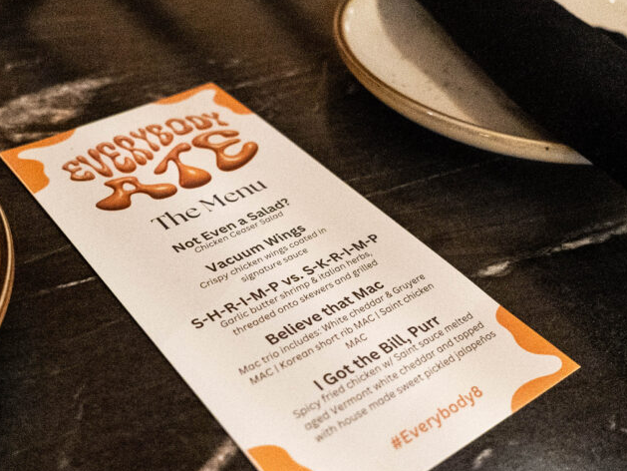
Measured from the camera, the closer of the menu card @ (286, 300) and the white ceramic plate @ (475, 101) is the menu card.
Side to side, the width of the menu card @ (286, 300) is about 9.4 cm.
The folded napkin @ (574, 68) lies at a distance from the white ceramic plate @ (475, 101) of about 5.6 cm.
